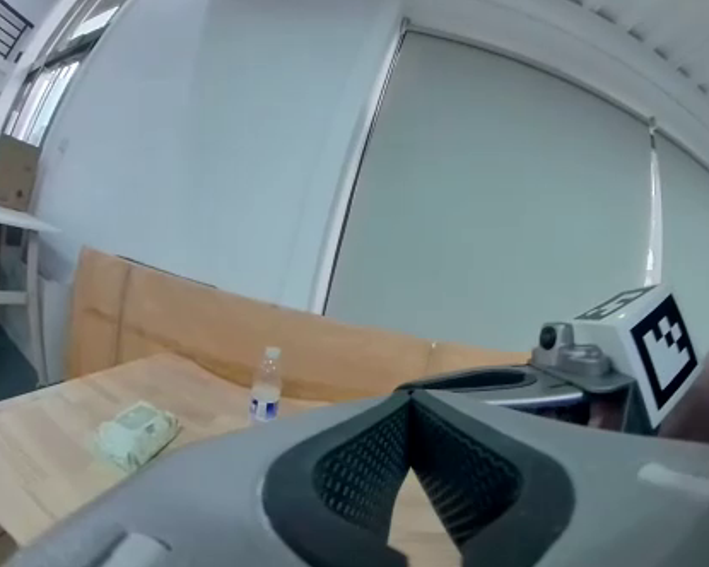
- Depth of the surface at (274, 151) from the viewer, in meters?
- 0.966 meters
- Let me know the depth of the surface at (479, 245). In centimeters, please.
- 102.9 centimeters
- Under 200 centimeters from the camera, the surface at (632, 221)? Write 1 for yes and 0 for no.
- 1
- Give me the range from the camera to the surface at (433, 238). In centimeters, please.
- 105.7 centimeters
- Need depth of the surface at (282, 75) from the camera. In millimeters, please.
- 974 millimeters
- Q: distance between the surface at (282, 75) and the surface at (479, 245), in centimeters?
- 117.6 centimeters
